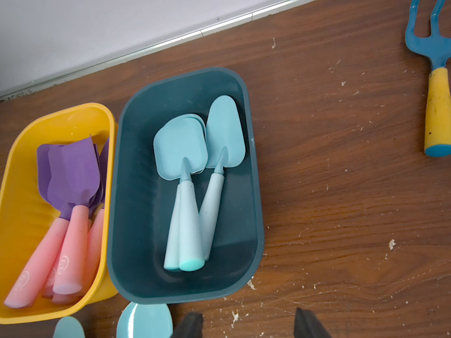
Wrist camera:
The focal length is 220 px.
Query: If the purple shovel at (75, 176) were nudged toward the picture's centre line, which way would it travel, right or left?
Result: Right.
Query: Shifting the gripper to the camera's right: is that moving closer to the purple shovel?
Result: No.
